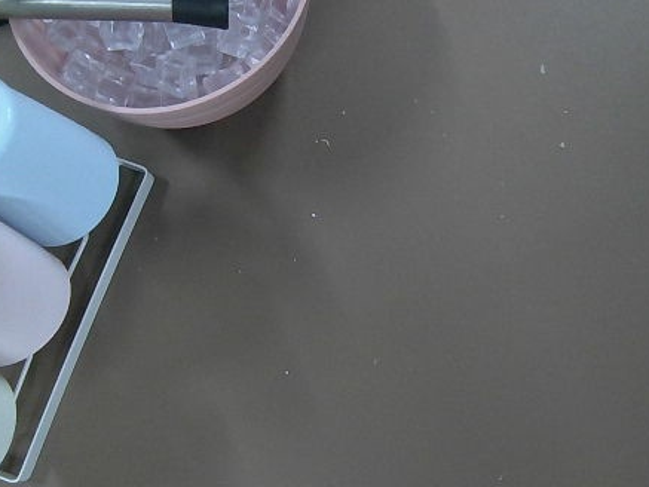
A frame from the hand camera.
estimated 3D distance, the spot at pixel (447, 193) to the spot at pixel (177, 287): 20.1 centimetres
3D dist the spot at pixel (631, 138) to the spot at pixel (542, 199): 7.7 centimetres
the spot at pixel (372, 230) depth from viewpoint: 48.4 centimetres
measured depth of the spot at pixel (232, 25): 48.3 centimetres
